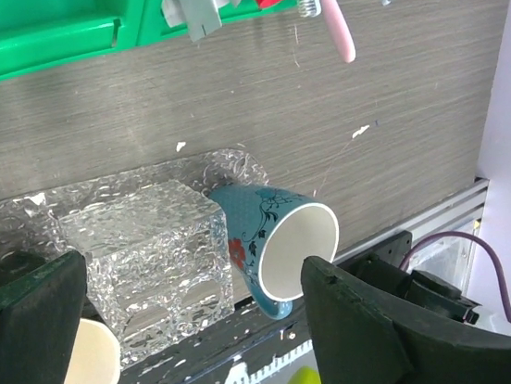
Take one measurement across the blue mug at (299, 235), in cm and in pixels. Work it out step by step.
Actual size: about 8.9 cm
Edges: (232, 259), (337, 223)
Size in pixels = sqrt((337 - 232)^2 + (259 - 223)^2) = 111 px
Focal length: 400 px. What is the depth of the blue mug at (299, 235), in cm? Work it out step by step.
Depth = focal length * actual size / size in pixels = 400 * 8.9 / 111 = 32.1 cm
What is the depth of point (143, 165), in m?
0.335
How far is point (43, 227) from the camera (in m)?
0.308
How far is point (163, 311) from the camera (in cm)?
28.8
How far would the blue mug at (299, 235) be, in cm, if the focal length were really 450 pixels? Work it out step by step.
Depth = focal length * actual size / size in pixels = 450 * 8.9 / 111 = 36.1 cm
